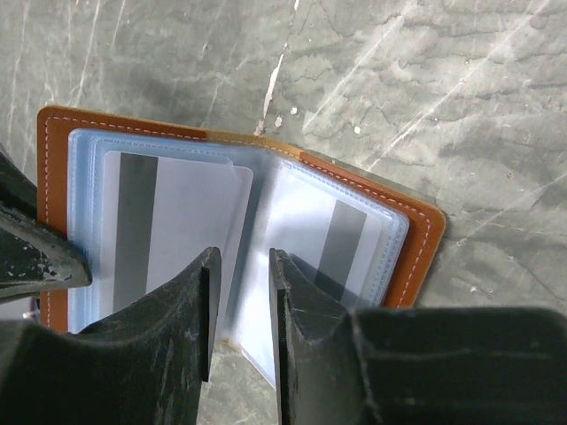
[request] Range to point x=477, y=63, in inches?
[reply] ~4.2 in
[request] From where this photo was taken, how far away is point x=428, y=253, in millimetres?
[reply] ~119 mm
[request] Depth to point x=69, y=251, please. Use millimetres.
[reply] ~138 mm
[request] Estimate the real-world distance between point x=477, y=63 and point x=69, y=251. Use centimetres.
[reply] ~14.7 cm
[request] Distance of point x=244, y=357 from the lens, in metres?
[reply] ~0.191 m
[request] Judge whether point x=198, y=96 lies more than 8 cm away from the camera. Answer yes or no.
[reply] Yes
